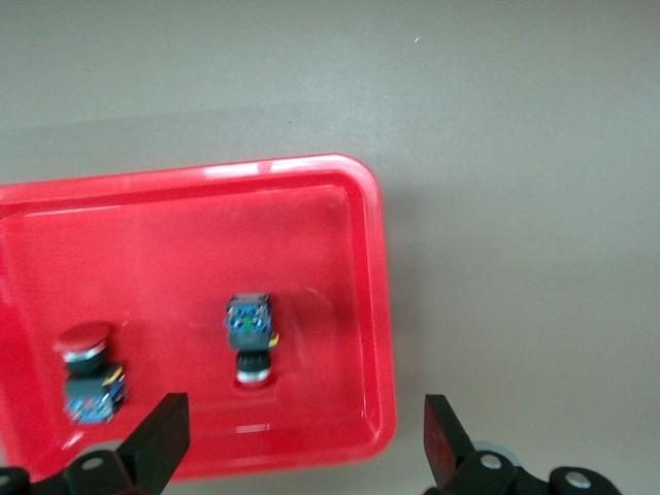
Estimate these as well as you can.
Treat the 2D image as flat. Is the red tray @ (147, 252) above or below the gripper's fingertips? In the 2D image, the red tray @ (147, 252) is above the gripper's fingertips.
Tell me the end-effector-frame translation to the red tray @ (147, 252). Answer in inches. The hand-frame displacement from the fingertips to the red tray @ (147, 252) is 5.7 inches to the left, 1.9 inches up and 6.8 inches forward.
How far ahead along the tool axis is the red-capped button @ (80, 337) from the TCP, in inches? That'd be 6.3 inches.
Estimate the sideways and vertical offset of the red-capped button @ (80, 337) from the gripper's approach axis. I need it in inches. Move the gripper 7.8 inches to the left and 0.9 inches down.
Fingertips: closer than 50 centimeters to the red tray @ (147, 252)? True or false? True
